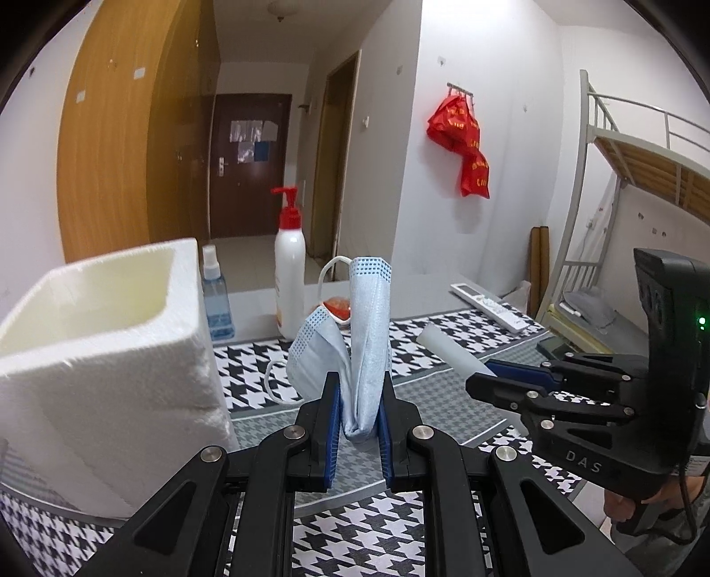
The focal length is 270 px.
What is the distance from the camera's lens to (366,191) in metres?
1.654

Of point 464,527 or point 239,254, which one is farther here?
point 239,254

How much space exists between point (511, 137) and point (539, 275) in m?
1.216

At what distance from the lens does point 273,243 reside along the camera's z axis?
3.280 metres

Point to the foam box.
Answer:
[106,355]

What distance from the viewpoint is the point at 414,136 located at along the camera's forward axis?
1.173 meters

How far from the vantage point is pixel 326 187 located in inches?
102.13

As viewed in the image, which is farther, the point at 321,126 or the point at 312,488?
the point at 321,126

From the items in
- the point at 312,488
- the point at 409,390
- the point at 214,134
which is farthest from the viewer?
the point at 214,134

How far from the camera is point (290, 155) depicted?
3.221 meters

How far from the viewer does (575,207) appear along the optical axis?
96.5 cm

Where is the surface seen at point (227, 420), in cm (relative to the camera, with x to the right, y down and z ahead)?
(-7.6, 6.6, 13.8)

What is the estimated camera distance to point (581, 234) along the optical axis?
5.375 ft

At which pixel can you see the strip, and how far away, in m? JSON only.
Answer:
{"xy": [452, 350], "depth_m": 0.175}

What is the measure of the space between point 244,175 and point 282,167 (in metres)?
0.527

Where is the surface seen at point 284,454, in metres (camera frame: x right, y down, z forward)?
(-0.021, 0.042, 0.069)

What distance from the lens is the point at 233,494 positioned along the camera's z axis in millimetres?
62

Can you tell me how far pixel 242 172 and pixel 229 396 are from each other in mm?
3669

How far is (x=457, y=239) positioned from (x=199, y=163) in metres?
2.629
